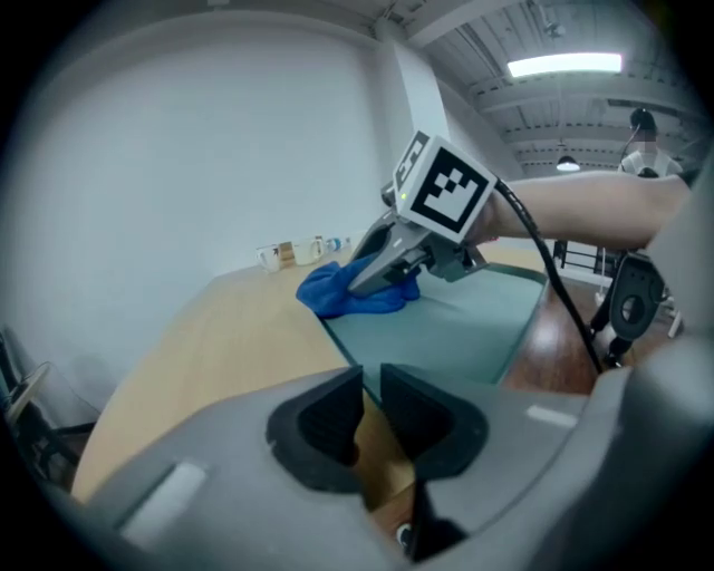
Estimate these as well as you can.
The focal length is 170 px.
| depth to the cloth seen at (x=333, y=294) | 21.6 cm. |
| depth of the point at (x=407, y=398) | 8.0 cm. |
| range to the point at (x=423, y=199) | 11.2 cm. |
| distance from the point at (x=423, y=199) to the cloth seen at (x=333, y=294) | 15.4 cm. |
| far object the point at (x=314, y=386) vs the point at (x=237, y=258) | The point at (x=237, y=258). |
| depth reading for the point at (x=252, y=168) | 68.2 cm. |
